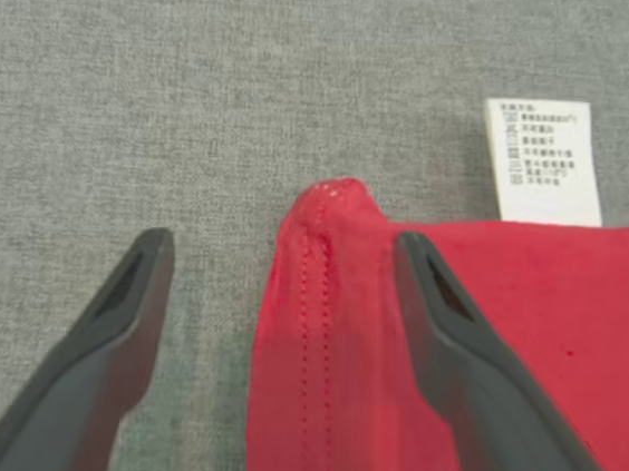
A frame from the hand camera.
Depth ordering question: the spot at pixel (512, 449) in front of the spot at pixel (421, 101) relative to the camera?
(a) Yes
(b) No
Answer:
(a) Yes
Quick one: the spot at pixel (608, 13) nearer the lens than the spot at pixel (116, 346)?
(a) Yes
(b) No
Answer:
(b) No
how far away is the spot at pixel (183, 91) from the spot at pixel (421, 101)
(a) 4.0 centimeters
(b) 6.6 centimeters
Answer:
(b) 6.6 centimeters
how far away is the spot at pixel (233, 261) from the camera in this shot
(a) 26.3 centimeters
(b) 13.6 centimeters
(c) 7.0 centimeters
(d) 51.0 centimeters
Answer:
(b) 13.6 centimeters
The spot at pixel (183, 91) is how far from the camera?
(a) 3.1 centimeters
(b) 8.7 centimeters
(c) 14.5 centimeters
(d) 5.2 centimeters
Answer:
(c) 14.5 centimeters
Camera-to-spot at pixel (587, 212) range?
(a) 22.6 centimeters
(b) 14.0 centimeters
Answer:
(b) 14.0 centimeters
